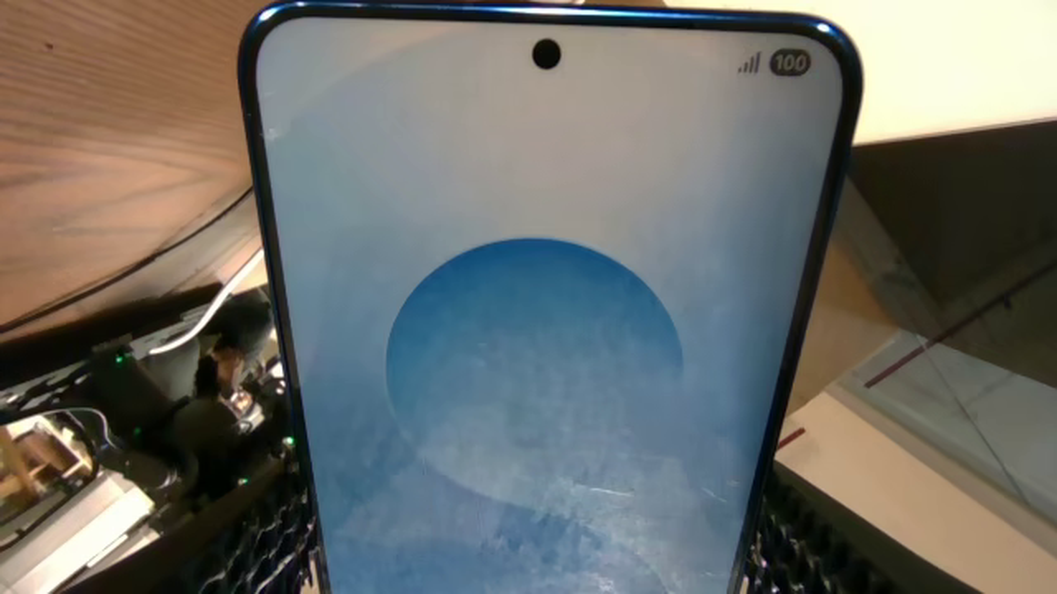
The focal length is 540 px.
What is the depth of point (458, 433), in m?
0.085
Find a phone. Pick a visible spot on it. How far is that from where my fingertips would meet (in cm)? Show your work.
Where the fingertips would meet: pixel (527, 487), depth ≈ 9.5 cm
Phone: pixel (549, 174), depth ≈ 7.0 cm
Forward = object depth - fingertip depth = 7.0 - 9.5 = -2.5 cm
Right of the fingertips ≈ 0.3 cm
Down from the fingertips ≈ -5.0 cm
Straight-line distance = √(forward² + right² + down²) = √((-2.5)² + 0.3² + (-5.0)²) = 5.6 cm
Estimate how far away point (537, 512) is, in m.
0.091
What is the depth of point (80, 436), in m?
0.455
